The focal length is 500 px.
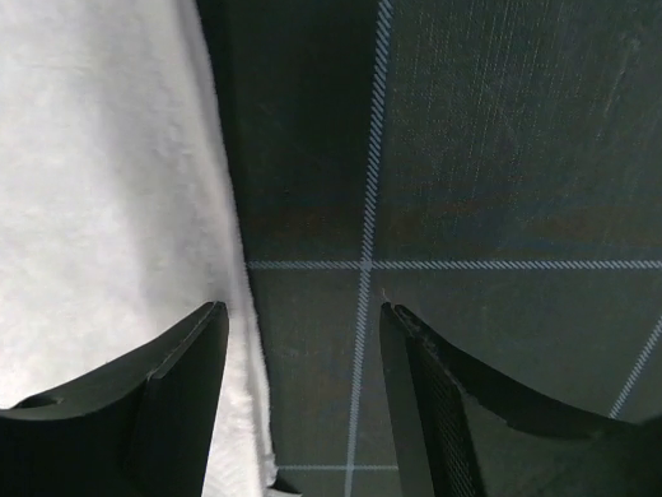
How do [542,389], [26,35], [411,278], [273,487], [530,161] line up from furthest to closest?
[273,487], [542,389], [411,278], [530,161], [26,35]

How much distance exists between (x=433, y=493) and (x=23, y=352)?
5.72 inches

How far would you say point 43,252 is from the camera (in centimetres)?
14.6

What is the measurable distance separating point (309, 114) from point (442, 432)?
85 mm

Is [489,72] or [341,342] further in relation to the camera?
[341,342]

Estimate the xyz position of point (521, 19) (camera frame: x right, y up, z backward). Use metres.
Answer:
(0.045, 0.054, -0.121)

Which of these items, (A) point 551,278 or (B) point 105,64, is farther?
(A) point 551,278

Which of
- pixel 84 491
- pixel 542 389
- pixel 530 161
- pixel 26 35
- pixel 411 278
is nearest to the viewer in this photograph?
pixel 84 491

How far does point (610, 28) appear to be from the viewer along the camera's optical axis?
0.402 ft

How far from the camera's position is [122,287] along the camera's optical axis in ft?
0.50

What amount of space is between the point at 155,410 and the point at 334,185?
82 mm

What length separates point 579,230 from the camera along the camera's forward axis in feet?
0.50

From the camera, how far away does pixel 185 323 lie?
0.12 meters

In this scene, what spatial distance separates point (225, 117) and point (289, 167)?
0.85 inches

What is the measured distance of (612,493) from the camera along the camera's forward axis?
0.04 metres

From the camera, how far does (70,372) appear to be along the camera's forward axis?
0.557 feet

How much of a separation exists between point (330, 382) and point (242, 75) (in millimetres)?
115

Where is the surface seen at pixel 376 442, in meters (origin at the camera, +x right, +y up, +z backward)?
(0.019, -0.081, -0.208)

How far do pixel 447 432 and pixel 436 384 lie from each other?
0.033 ft

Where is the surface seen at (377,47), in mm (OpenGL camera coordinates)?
(11, 49, -123)

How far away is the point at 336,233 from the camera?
0.497 ft

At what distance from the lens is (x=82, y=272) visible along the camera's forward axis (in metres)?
0.15

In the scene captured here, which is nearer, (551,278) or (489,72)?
(489,72)
